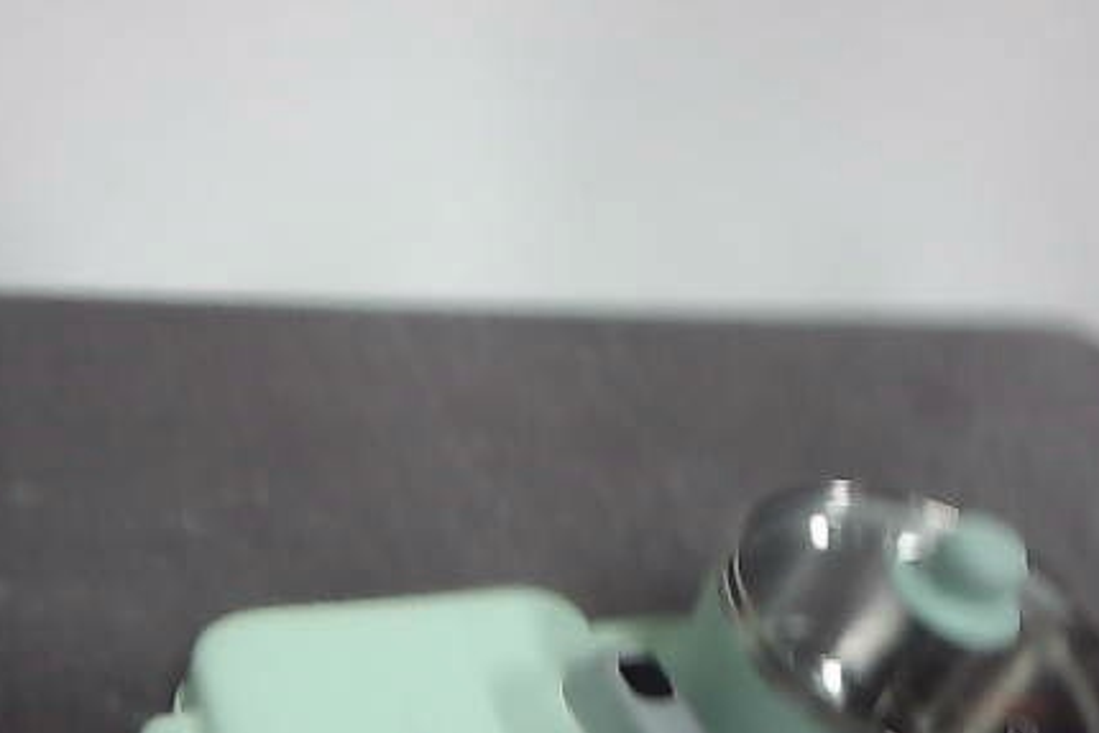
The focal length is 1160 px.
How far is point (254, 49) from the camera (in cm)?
67.0
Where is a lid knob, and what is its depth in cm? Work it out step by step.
Position in the image: (962, 591)
Opposite edges: (939, 536), (1011, 641)
Apparent size = √((1011 - 939)² + (641 - 536)²) = 127 px
Actual size ≈ 4.6 cm
Depth = focal length × actual size / apparent size = 1160 × 4.6 / 127 = 42.0 cm
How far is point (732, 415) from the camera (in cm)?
80.3
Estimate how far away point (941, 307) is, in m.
1.022
